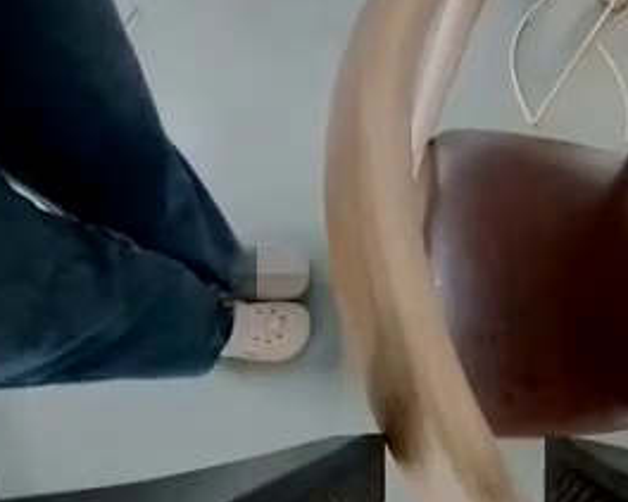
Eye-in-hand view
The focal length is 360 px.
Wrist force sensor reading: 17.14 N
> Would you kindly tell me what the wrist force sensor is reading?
The wrist force sensor is reading 17.14 N.
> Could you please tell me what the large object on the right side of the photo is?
A wooden chair
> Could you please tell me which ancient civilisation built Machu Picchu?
The Inca
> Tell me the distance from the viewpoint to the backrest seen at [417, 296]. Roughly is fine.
98 mm
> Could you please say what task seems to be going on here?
The gripper seems to be positioned at a chair, perhaps to move it, though the exact task isn't clear.
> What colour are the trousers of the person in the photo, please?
Dark blue
